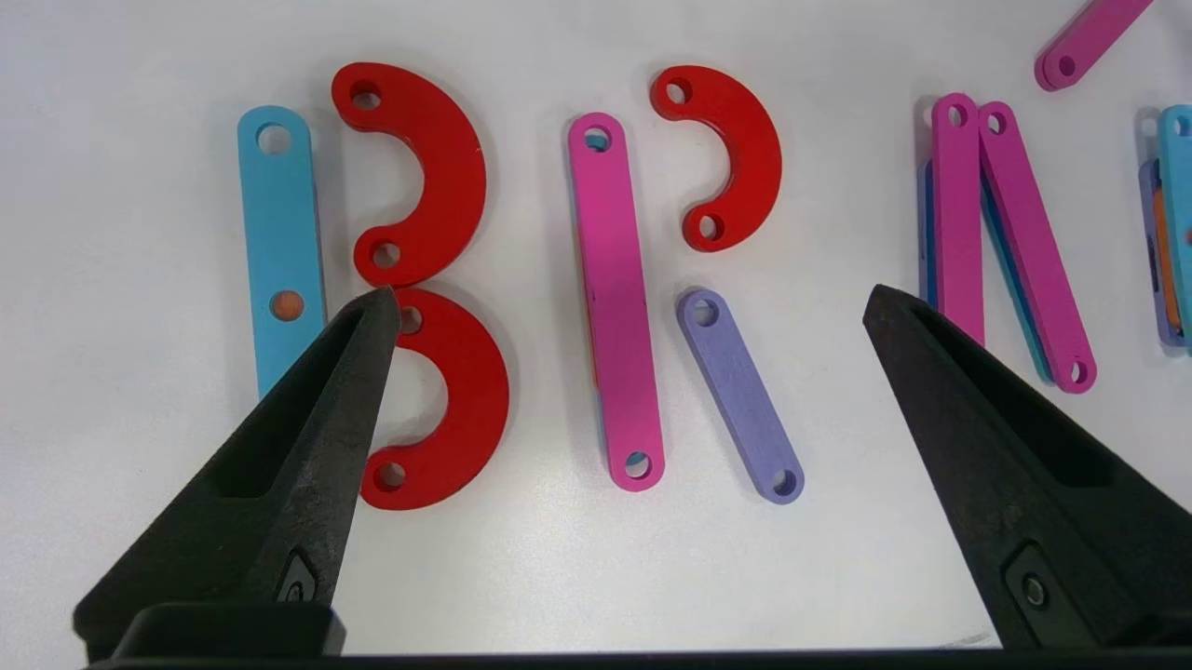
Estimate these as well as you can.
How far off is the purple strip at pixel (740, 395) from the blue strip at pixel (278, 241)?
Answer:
Around 16.3 centimetres
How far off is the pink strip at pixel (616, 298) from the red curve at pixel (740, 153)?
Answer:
Around 7.3 centimetres
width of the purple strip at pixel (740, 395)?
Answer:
Around 2.0 centimetres
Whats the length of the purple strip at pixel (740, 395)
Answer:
Around 8.9 centimetres
